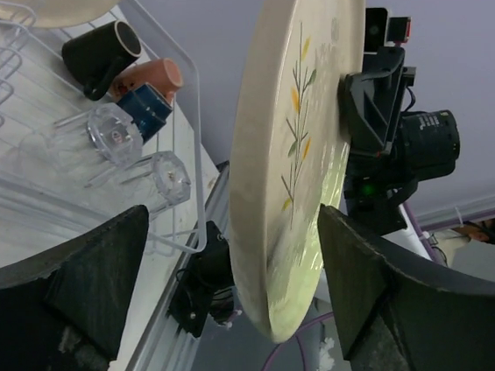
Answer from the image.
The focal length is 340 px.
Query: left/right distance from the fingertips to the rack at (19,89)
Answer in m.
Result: Left: 0.244 meters
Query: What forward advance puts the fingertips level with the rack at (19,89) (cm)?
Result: Around 23.9 centimeters
